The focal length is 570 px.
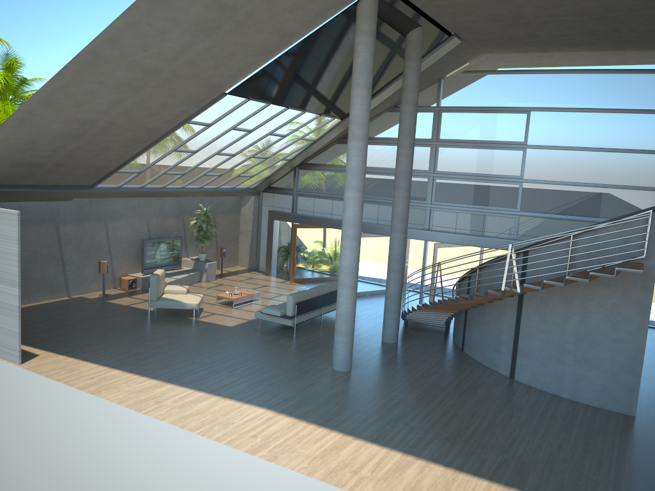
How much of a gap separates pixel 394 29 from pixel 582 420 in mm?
8191

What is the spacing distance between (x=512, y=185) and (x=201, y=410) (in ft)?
33.8

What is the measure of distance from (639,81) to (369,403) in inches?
417

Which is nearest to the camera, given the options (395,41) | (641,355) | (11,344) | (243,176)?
(641,355)

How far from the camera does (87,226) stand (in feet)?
50.5

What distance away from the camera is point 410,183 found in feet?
41.0

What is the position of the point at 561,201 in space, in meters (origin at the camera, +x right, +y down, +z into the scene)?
(6.10, -1.16, 14.76)

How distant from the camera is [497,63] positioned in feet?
53.1

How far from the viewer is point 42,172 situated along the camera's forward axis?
1221 cm

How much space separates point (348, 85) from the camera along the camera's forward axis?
45.0 feet

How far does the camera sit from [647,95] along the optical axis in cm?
1385

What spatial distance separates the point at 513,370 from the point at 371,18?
7.12 m

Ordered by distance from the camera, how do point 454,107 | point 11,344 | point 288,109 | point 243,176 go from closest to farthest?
point 11,344
point 288,109
point 454,107
point 243,176

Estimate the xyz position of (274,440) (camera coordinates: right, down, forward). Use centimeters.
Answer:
(-74, 275, 797)

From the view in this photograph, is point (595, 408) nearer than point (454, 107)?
Yes

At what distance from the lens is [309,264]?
62.7 feet

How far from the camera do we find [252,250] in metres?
20.7

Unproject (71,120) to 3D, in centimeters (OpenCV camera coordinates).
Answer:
(-473, -231, 1049)

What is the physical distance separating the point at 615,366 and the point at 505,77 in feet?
27.7

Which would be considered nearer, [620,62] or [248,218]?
[620,62]

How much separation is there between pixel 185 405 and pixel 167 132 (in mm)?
6339

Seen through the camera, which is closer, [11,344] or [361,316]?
[11,344]

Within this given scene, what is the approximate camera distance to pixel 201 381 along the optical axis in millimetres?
9945
